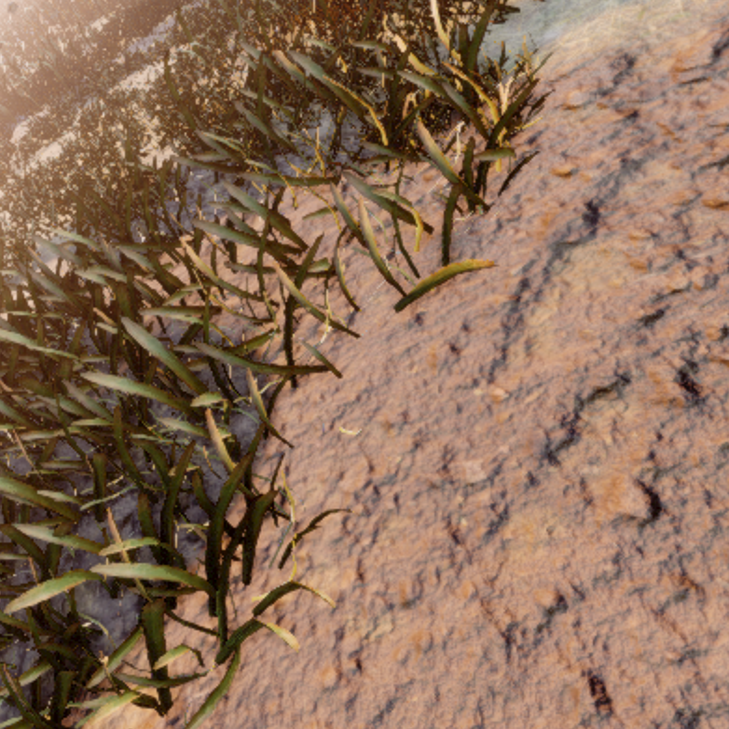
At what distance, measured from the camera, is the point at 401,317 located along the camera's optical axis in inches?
137

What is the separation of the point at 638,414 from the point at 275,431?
1.58 metres

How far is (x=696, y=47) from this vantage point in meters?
4.31

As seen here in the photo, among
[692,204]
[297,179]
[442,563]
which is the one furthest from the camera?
[297,179]

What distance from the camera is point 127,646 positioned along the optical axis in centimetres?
241

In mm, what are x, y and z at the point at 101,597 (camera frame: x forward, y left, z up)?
(2953, 1416, -1255)

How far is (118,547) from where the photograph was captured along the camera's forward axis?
2171mm

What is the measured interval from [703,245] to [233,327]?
2.75m

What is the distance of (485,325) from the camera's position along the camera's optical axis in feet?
10.5

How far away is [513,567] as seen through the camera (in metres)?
2.23

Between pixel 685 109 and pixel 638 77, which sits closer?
pixel 685 109

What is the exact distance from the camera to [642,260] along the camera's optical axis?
124 inches

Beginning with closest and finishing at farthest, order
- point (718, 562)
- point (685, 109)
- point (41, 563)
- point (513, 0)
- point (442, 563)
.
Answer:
point (718, 562) < point (442, 563) < point (41, 563) < point (685, 109) < point (513, 0)

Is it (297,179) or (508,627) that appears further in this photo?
(297,179)

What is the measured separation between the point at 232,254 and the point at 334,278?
3.60 ft

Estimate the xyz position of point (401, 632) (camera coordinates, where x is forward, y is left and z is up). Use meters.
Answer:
(2.20, -0.12, -1.00)

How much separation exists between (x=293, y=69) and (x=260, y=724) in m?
5.52

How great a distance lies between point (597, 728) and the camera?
181cm

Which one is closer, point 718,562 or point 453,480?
point 718,562

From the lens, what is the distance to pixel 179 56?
1071 centimetres

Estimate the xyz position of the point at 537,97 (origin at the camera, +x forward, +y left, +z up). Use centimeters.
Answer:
(461, -117, 187)

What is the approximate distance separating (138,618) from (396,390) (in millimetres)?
1678

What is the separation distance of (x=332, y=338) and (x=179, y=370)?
36.6 inches
